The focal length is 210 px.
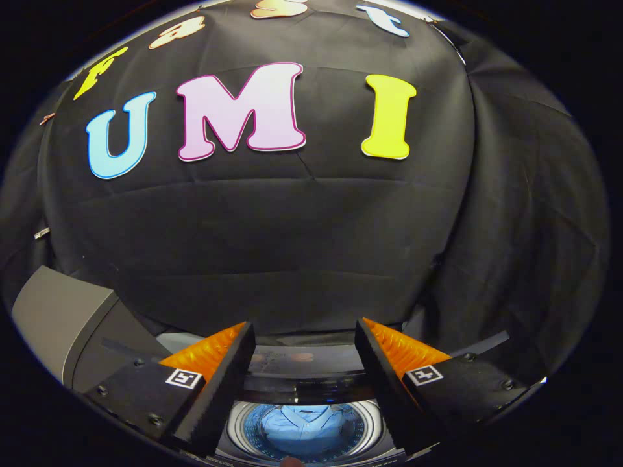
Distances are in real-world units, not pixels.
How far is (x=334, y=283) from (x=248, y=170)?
442 mm

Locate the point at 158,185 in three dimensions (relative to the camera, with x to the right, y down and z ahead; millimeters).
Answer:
(-389, -148, 430)

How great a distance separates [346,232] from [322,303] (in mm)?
302

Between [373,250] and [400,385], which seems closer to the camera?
[400,385]

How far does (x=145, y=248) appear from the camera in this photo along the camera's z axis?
50.6cm

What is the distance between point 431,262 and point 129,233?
3.262ft

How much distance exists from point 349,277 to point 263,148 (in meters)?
0.478

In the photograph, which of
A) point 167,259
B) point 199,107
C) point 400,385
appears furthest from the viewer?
point 167,259

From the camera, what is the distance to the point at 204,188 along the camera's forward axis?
456mm

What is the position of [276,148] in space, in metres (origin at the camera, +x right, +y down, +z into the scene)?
(-0.077, -0.216, 0.433)

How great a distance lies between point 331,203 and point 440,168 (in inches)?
13.14

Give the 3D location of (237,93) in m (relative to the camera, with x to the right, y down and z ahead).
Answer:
(-0.160, -0.363, 0.353)

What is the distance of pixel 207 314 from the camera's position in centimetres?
65.4

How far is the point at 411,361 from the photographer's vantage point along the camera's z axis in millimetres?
87

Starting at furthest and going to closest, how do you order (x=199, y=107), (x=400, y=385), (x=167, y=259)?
(x=167, y=259), (x=199, y=107), (x=400, y=385)

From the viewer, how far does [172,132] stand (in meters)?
0.374

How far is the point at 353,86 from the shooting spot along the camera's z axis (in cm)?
36.9

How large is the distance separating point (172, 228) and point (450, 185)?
0.797 meters

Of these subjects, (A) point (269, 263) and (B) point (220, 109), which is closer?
(B) point (220, 109)

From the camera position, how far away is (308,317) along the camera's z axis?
70.2 cm

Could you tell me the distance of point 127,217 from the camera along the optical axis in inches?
17.72

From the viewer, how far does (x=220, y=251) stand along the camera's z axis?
1.779ft

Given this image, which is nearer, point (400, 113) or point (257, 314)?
point (400, 113)
